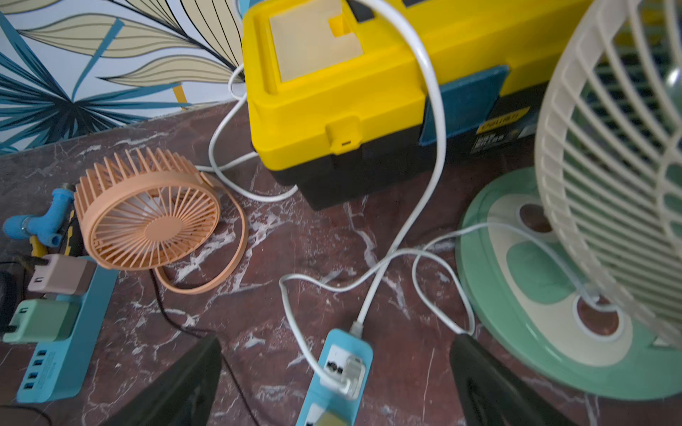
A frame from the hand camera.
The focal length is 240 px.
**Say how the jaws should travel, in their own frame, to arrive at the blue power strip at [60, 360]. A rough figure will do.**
It's 33 cm left, 19 cm down and 11 cm forward.

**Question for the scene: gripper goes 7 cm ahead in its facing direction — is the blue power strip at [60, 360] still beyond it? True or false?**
true

